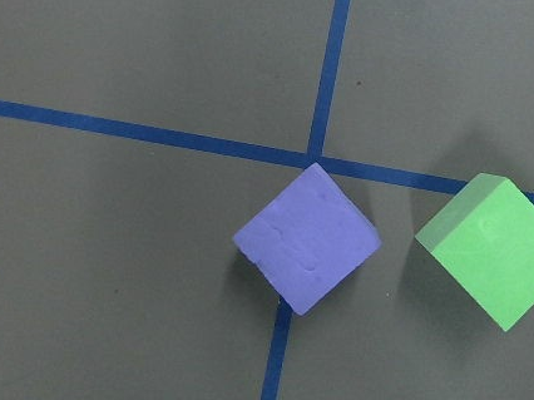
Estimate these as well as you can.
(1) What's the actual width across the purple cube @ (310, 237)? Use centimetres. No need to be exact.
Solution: 6 cm
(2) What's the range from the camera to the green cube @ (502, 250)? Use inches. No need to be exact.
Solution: 13 in
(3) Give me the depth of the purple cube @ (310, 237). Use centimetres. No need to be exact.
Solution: 32 cm
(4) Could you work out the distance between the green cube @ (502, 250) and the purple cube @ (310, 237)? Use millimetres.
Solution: 106 mm
